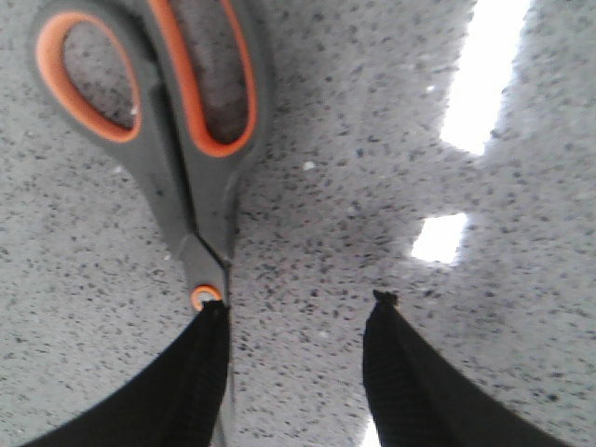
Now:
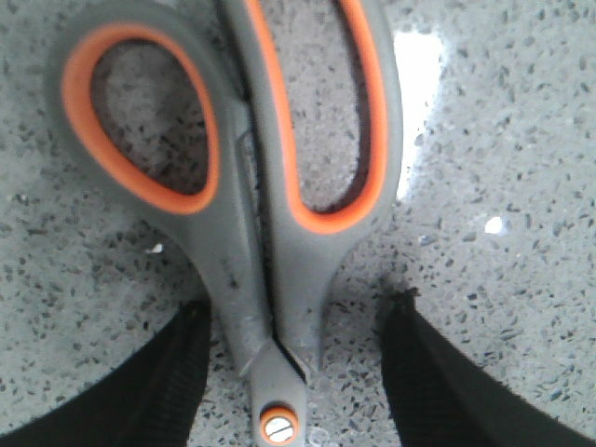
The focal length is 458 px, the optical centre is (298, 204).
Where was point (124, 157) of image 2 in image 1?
[85, 104]
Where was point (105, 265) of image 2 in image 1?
[85, 181]
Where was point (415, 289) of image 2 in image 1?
[305, 202]
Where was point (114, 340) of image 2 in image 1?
[97, 235]
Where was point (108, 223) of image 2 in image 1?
[84, 151]
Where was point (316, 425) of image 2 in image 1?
[241, 304]
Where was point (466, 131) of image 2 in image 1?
[329, 77]
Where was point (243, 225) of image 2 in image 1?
[162, 151]
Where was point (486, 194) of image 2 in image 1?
[350, 127]
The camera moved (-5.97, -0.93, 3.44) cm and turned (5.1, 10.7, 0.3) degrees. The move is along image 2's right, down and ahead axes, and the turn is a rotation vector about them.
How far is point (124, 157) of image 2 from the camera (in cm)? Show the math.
Match in image 1: (85, 104)
Lens distortion: small
Without the rotation = (85, 104) rotated by (-5.1, -10.7, -0.3) degrees = (-26, 139)
Shift in x = -26 - 124 = -150 px
Pixels from centre = -26 - 298 = -324 px
Depth = (focal length × move right - pixels from centre × move ahead) / shift = (458 × (-5.97) - (-324) × 3.44) / (-150) = (-2734.26 - (-1114.56)) / (-150) = -1619.7 / (-150) = 10.8 cm
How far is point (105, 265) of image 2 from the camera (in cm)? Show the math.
Match in image 1: (85, 181)
Lens distortion: small
Without the rotation = (85, 181) rotated by (-5.1, -10.7, -0.3) degrees = (-30, 223)
Shift in x = -30 - 105 = -135 px
Pixels from centre = -30 - 298 = -328 px
Depth = (focal length × move right - pixels from centre × move ahead) / shift = (458 × (-5.97) - (-328) × 3.44) / (-135) = (-2734.26 - (-1128.32)) / (-135) = -1605.94 / (-135) = 11.9 cm
